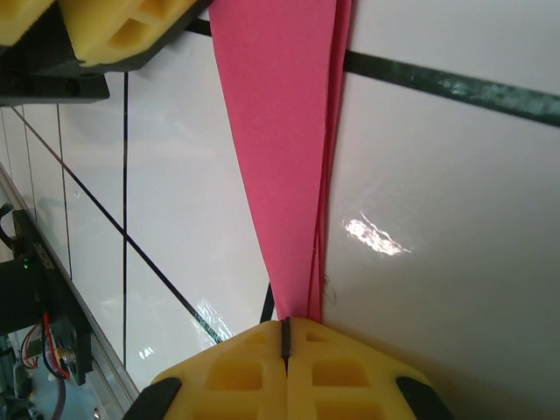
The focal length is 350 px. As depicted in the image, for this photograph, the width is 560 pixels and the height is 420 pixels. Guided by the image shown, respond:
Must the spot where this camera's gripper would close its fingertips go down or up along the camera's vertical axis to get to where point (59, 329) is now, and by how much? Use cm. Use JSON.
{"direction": "down", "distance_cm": 6.7}

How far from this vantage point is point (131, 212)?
16.3 centimetres

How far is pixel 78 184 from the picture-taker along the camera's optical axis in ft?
0.704

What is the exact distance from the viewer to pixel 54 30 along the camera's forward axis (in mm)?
84

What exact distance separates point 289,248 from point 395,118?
4.0 centimetres

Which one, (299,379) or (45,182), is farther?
(45,182)

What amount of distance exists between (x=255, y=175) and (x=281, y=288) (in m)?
0.031

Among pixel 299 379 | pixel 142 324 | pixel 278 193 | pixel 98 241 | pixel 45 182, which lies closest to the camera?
pixel 299 379

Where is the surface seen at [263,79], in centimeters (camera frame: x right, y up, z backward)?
(-0.4, 3.2, -8.2)

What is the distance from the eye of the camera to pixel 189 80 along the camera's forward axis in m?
0.110

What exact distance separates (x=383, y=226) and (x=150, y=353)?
15.7 centimetres

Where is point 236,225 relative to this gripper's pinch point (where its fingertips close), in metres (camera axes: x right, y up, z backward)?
(-0.015, 0.031, -0.013)

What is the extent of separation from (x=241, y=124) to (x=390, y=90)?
0.133 ft

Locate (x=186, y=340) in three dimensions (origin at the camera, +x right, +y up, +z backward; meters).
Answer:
(-0.039, -0.054, -0.146)

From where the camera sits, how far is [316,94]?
0.073m

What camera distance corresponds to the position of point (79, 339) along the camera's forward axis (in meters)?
0.257

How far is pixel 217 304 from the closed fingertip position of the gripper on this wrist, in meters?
0.038

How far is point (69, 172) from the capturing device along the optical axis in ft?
0.735

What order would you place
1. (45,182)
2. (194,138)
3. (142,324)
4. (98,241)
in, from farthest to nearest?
(45,182)
(98,241)
(142,324)
(194,138)

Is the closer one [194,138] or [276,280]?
[276,280]

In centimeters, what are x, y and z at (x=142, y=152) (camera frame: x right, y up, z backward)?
(-5.7, 2.5, -14.3)

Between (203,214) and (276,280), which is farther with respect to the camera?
(203,214)

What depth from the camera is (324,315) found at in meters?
0.087

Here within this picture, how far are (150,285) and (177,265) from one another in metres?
0.032

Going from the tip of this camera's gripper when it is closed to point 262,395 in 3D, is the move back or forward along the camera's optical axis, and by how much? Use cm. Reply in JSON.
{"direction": "back", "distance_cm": 3.4}

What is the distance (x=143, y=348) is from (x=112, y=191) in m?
0.086

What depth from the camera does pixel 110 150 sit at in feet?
0.548
